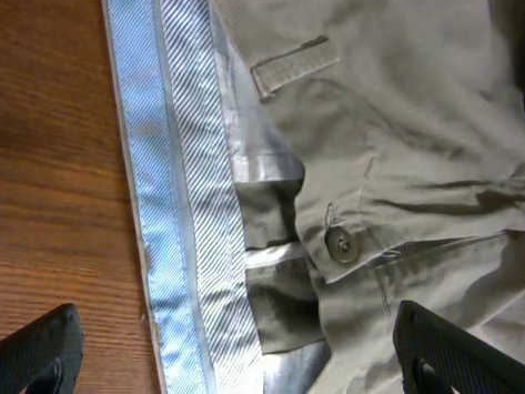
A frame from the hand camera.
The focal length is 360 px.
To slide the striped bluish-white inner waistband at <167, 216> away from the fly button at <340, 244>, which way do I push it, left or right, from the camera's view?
left
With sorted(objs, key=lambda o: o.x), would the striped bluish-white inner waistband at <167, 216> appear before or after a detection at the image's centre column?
before
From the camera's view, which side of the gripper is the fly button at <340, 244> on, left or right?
right
